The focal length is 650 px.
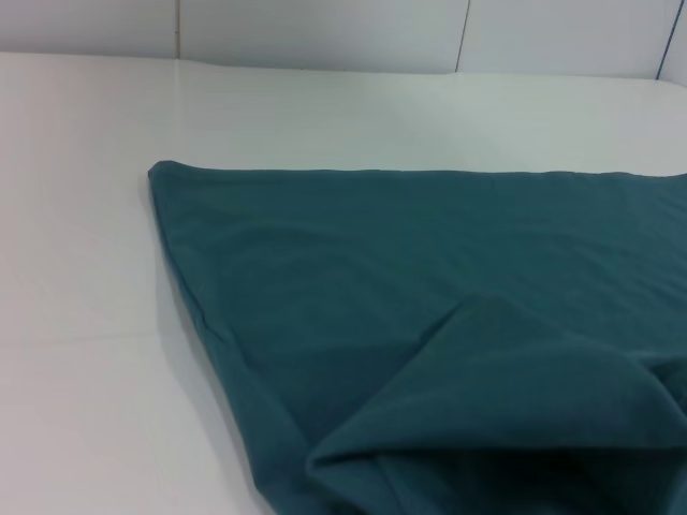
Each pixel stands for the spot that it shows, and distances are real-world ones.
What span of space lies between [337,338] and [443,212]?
0.200 m

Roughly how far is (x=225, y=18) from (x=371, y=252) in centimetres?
52.2

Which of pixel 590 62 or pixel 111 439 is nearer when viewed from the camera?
pixel 111 439

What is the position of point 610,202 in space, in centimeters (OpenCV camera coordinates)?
(23.4, -5.1, 56.4)

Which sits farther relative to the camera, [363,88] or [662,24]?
[662,24]

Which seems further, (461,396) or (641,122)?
(641,122)

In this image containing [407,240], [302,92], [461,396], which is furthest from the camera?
[302,92]

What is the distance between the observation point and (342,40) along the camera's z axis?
88.8cm

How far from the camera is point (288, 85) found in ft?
2.636

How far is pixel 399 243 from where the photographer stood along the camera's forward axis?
45.2 cm

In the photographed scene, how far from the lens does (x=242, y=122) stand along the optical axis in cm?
65.3

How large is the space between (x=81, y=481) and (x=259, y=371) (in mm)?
93

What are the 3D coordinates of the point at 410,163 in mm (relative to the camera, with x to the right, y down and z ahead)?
(68, -90, 601)

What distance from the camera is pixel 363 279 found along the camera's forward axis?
40.0cm

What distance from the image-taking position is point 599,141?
0.736m

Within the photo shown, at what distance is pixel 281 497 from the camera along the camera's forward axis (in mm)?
252

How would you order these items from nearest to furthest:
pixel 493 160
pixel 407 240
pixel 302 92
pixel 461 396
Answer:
pixel 461 396
pixel 407 240
pixel 493 160
pixel 302 92

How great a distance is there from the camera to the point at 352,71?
2.975ft

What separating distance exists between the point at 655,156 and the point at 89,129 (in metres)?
0.574

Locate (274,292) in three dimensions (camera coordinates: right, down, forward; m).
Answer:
(-0.036, 0.018, 0.375)

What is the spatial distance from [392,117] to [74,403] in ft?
1.741

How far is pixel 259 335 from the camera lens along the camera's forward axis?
0.337 m

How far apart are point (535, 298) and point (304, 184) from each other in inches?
8.33
